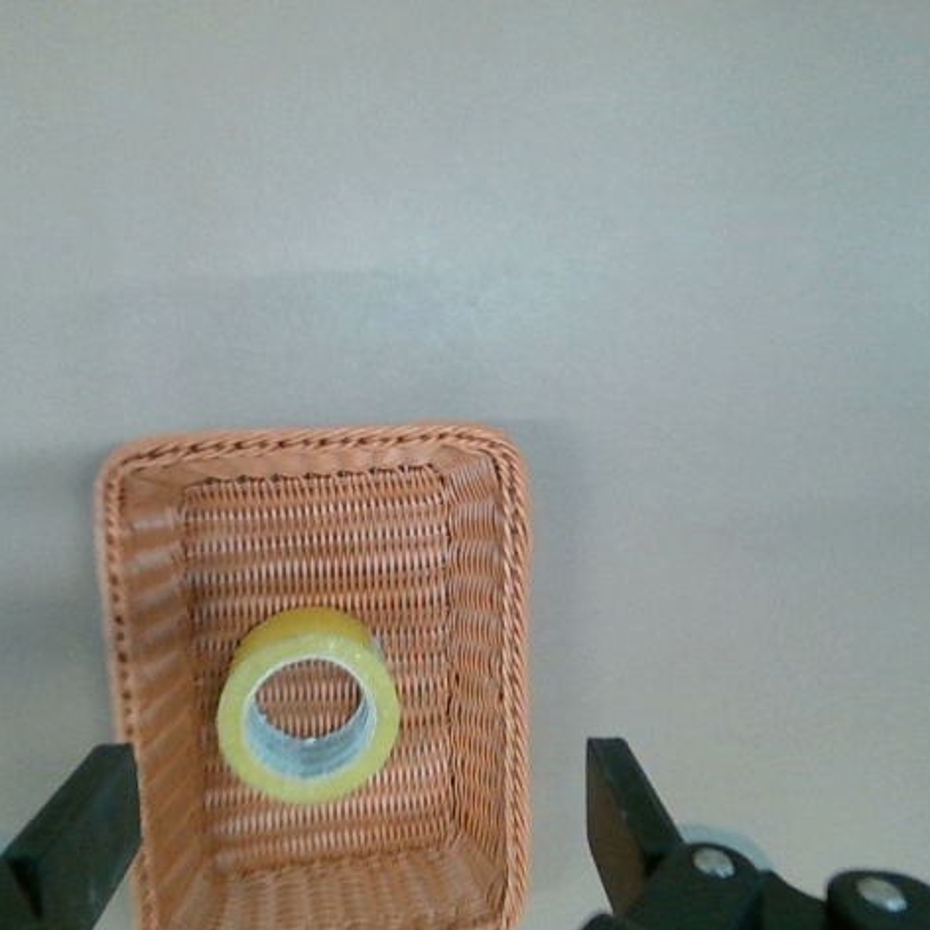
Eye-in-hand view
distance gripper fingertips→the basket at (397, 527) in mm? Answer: 332
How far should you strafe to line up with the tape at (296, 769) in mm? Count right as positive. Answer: -59
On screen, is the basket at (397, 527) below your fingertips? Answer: no
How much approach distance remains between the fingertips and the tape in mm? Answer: 296
